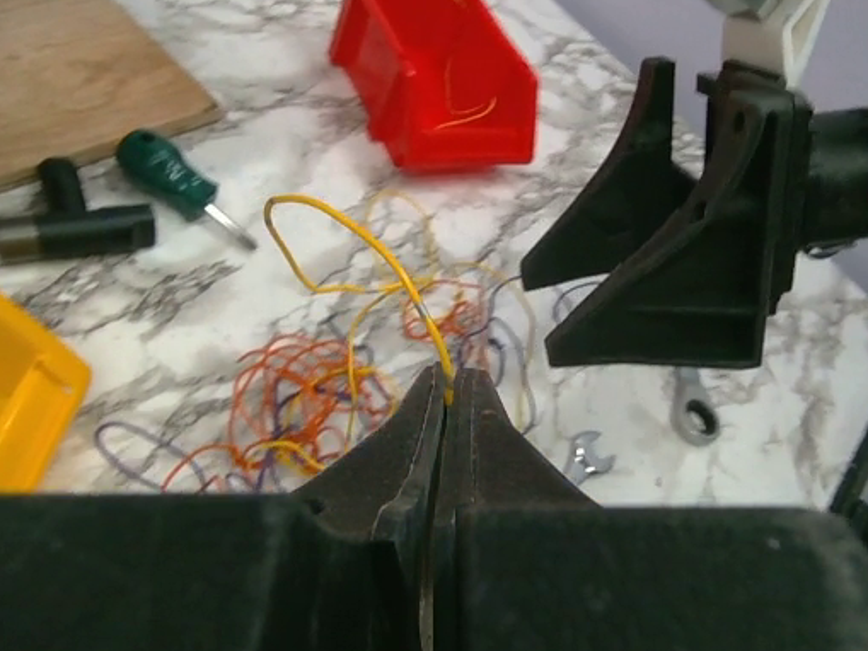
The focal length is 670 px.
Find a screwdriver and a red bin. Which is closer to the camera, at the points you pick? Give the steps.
Screwdriver: at (149, 159), depth ≈ 38.8 cm
Red bin: at (444, 86), depth ≈ 60.1 cm
Compare the depths: 38.8 < 60.1
Answer: screwdriver
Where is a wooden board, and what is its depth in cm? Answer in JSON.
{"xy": [46, 72], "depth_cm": 41.3}
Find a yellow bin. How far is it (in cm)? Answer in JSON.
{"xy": [12, 384], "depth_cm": 29.7}
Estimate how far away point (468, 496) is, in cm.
7.7
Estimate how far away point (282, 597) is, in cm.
3.6
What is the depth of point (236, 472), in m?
0.333
